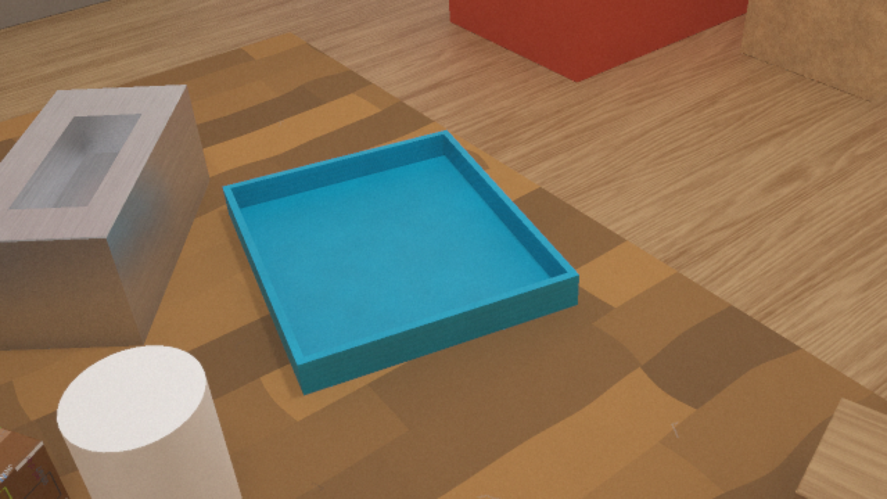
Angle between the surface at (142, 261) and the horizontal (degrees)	90
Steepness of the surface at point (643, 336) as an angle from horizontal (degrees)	0
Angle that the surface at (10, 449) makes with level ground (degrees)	0
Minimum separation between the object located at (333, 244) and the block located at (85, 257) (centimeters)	1.8
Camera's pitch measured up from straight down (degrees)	53
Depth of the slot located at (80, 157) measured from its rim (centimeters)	2.1
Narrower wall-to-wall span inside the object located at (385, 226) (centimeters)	12.1
